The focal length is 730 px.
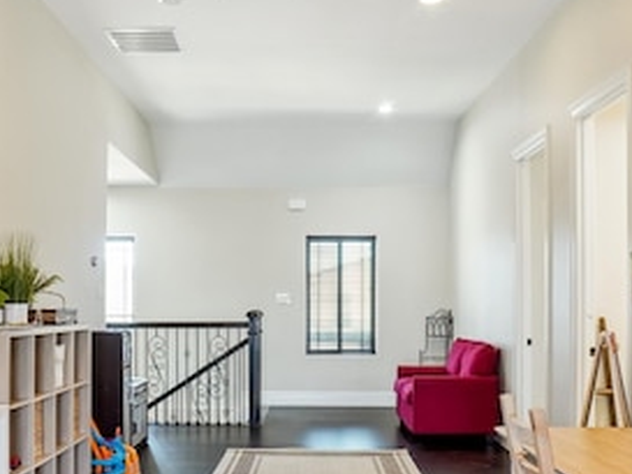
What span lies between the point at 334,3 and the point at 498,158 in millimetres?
2424

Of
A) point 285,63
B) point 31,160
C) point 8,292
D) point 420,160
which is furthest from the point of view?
point 420,160

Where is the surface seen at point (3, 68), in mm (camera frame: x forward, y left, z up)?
(4260, 1816, 962)

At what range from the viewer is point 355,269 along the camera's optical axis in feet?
30.1

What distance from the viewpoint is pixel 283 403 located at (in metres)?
8.87

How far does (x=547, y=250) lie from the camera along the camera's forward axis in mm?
5421

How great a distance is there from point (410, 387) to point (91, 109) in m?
3.65

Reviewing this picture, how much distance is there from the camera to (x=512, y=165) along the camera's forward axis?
633 cm

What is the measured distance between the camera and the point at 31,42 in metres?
4.70

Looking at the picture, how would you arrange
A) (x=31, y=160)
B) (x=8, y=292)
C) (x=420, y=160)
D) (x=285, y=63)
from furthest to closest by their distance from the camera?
(x=420, y=160) > (x=285, y=63) > (x=31, y=160) > (x=8, y=292)

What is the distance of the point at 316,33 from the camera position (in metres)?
5.60

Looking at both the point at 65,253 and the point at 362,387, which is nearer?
the point at 65,253

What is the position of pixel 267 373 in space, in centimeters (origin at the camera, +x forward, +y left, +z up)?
(892, 62, -172)

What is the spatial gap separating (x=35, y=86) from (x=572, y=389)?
158 inches

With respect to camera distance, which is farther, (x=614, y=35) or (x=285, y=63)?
(x=285, y=63)

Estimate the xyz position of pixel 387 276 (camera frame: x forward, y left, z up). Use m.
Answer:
(9.11, -0.87, -0.52)

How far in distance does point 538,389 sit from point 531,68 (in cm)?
243

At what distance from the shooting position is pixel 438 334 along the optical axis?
8840 millimetres

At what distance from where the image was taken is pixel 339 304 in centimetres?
914

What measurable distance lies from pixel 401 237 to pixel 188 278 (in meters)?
2.70

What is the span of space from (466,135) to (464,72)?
59.2 inches

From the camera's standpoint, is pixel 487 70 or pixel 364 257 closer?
pixel 487 70

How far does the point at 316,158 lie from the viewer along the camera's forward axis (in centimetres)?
884
